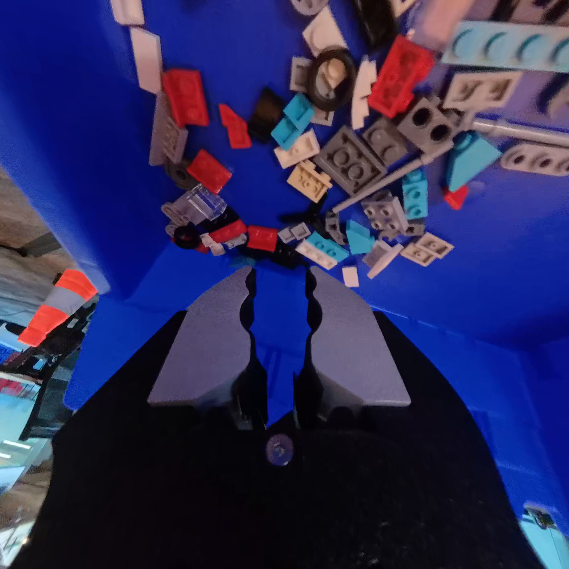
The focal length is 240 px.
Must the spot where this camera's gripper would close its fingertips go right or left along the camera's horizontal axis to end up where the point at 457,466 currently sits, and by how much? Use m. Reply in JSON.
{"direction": "right", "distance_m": 0.039}

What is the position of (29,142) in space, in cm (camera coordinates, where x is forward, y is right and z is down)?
(6.3, -6.7, -3.7)

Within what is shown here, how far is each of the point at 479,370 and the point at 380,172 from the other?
6.36 inches

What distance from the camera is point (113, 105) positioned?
8.1 centimetres

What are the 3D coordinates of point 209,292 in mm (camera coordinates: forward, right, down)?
(105, -33, 3)

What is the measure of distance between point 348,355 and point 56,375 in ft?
7.229

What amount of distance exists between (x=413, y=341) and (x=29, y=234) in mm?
2215

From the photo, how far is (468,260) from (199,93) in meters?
0.140

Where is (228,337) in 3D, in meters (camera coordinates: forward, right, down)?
(0.082, -0.019, 0.018)

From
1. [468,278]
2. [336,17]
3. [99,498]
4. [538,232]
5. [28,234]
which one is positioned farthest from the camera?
[28,234]

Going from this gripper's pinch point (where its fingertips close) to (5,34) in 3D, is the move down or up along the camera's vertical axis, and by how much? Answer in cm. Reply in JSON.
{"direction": "up", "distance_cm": 4.5}

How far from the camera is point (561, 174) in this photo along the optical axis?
8.0cm

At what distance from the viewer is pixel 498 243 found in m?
0.110

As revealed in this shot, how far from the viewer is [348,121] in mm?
84

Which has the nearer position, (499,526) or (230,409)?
(499,526)

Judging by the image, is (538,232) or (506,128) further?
(538,232)

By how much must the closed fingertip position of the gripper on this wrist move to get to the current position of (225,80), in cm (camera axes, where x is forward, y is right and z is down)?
(-6.2, -1.8, -6.2)

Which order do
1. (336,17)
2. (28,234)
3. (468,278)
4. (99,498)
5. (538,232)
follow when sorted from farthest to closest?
(28,234) > (468,278) > (538,232) > (336,17) > (99,498)

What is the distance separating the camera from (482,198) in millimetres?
95

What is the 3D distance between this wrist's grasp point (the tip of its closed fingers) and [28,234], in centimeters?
214.6

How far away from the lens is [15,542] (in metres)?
3.293

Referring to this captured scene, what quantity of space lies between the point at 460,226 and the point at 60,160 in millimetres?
150

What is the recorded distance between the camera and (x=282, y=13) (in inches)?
2.68

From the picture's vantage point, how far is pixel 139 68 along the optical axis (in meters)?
0.080

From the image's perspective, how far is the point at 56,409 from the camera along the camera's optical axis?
1.536 meters

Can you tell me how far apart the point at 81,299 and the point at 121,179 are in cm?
86.4

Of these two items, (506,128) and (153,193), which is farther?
(153,193)
